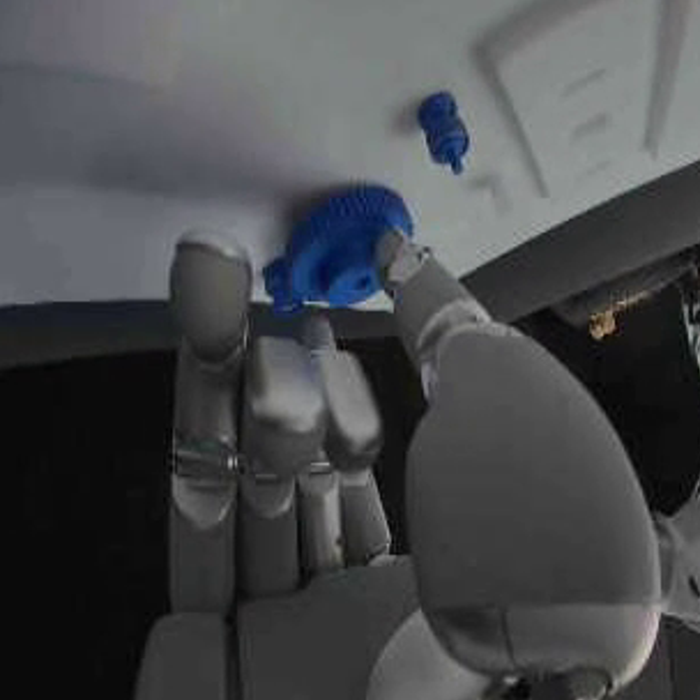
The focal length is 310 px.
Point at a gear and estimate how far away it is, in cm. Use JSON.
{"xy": [330, 249], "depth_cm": 12.3}
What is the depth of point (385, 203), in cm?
11.8
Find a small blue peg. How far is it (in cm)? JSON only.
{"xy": [445, 127], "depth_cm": 8.2}
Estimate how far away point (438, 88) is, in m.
0.079
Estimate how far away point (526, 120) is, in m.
0.090
